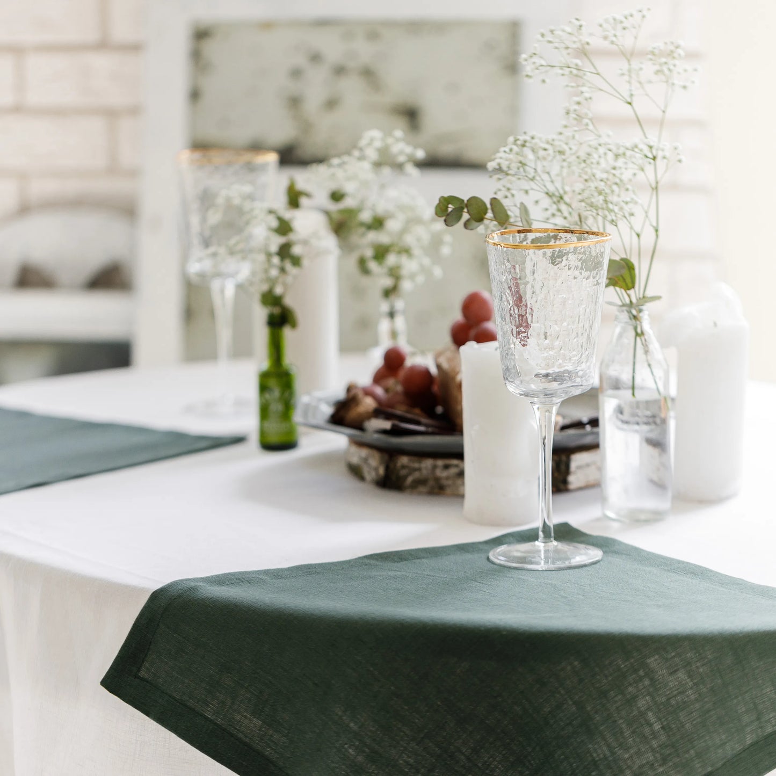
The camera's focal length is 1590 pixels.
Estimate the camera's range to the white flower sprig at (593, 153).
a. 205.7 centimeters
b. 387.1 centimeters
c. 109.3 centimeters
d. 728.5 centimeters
c. 109.3 centimeters
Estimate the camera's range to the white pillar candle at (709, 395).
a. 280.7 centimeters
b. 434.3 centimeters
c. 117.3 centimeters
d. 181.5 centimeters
c. 117.3 centimeters
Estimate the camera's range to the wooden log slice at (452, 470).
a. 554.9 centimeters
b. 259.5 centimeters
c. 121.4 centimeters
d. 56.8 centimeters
c. 121.4 centimeters
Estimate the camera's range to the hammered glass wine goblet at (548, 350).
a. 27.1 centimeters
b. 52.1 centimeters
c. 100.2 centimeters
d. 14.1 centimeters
c. 100.2 centimeters
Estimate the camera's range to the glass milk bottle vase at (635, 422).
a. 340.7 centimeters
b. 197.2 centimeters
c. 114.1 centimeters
c. 114.1 centimeters
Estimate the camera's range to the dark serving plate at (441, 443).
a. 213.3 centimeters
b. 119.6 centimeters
b. 119.6 centimeters
